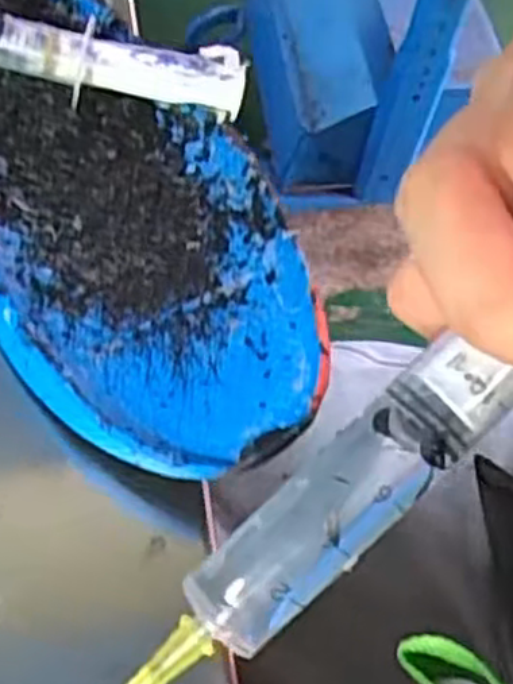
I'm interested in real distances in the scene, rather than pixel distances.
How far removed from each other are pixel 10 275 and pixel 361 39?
0.887 m

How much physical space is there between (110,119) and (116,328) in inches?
3.27

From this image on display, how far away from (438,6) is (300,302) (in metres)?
0.736

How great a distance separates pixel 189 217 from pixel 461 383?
17.2 cm

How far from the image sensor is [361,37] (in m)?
1.093

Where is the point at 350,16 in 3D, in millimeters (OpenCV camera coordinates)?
(107, -376, 1091)

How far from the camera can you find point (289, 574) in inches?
6.23

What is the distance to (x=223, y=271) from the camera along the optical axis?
0.306m

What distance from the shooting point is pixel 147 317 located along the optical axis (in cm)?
29.4

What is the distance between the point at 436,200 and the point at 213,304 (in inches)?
5.90

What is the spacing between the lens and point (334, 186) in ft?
3.841

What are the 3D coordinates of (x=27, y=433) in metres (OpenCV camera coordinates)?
(-0.069, 0.028, 0.283)

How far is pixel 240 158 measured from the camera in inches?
12.63

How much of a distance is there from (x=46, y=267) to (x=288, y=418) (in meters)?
0.091

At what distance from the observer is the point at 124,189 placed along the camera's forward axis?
31.6cm

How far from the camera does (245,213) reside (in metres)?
0.318

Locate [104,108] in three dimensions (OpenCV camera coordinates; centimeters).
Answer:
(-5.4, -8.3, 32.7)

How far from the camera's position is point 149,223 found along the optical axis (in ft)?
1.021
